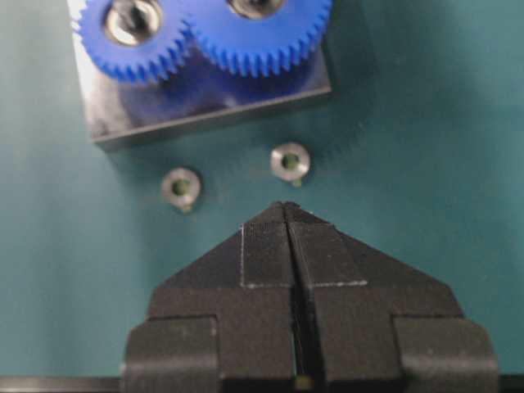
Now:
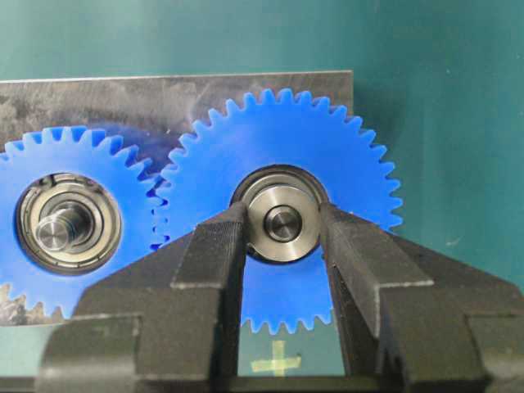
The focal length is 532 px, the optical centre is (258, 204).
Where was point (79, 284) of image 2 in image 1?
[137, 49]
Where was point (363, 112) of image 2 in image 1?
out of view
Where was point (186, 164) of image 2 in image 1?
out of view
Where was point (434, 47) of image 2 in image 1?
out of view
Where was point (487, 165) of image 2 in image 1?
[408, 0]
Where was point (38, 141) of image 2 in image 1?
out of view
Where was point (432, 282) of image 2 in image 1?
on the gripper
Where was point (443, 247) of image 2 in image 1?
[394, 59]
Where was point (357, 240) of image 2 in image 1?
on the gripper
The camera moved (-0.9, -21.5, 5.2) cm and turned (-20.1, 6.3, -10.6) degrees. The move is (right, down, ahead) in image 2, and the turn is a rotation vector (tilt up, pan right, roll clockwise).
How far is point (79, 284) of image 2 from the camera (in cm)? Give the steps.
Same point in image 1: (137, 49)
Lens distortion: small
Without the rotation = (137, 49) rotated by (20.1, -6.3, 10.6) degrees = (100, -230)
Disparity in y = -230 - 284 = -514 px
Pixels from centre = -230 - 204 = -434 px
Depth = (focal length * move down - pixels from centre * move ahead) / disparity = (532 * (-21.5) - (-434) * 5.2) / (-514) = (-11438 - (-2256.8)) / (-514) = -9181.2 / (-514) = 17.9 cm
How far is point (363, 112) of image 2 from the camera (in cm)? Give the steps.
Same point in image 1: out of view, so can't triangulate
Depth: about 23.8 cm
